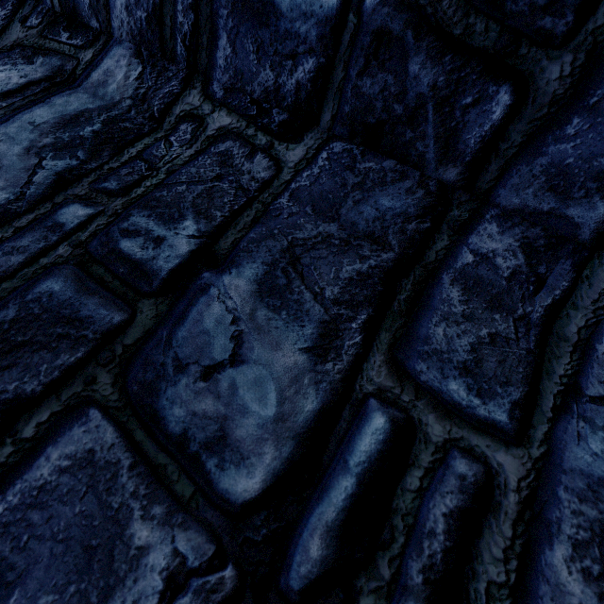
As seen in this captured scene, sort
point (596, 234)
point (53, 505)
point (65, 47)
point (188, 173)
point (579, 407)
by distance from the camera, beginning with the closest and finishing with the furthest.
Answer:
point (53, 505) → point (579, 407) → point (596, 234) → point (188, 173) → point (65, 47)

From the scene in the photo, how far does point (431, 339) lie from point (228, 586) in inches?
30.4

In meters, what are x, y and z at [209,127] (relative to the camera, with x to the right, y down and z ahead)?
(-0.40, -0.75, 1.30)

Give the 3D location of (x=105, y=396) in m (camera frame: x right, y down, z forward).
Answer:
(-0.51, 0.25, 0.79)

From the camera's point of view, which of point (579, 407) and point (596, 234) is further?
point (596, 234)

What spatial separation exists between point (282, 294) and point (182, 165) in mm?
737

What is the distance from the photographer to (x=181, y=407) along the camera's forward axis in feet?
2.57

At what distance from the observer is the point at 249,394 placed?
31.8 inches

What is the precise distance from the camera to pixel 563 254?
3.17 ft

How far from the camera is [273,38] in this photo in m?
1.14

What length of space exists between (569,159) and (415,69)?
538mm

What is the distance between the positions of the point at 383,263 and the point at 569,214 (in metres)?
0.58

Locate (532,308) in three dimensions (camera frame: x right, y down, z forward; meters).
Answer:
(0.73, 0.02, 0.95)

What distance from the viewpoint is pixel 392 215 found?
1.09 m

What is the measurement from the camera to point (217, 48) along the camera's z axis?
1.26 m

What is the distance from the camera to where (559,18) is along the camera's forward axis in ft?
2.42

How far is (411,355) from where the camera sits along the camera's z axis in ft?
2.89

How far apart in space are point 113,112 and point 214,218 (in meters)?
0.84

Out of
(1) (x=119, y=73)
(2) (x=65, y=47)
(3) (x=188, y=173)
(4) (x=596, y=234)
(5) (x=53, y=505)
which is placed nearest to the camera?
(5) (x=53, y=505)

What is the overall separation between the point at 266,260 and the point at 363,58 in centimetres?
76

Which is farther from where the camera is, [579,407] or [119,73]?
[119,73]

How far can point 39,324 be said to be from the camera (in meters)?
0.88

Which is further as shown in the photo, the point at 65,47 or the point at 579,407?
the point at 65,47
